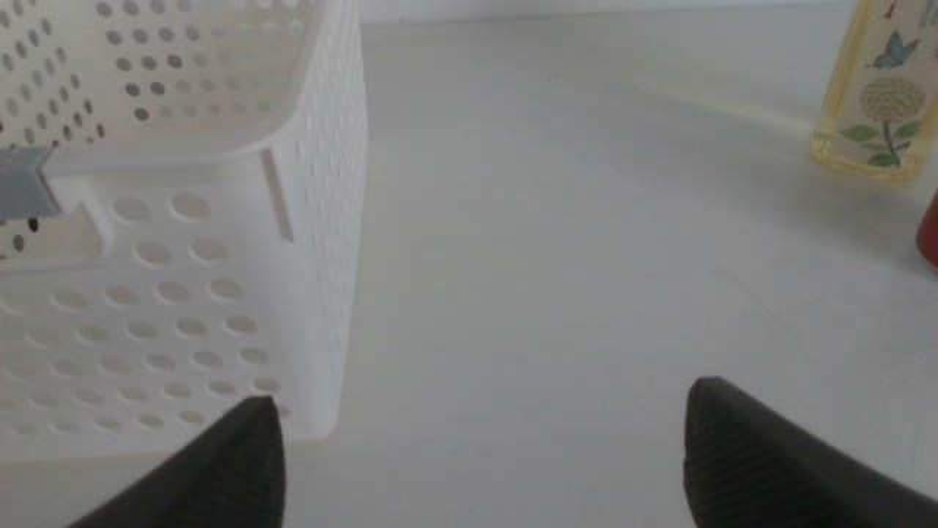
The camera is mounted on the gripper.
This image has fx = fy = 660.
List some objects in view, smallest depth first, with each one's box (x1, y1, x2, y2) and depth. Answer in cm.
white plastic basket: [0, 0, 368, 461], 17.1 cm
red object: [916, 194, 938, 268], 31.8 cm
clear yellow bottle: [812, 0, 938, 182], 35.2 cm

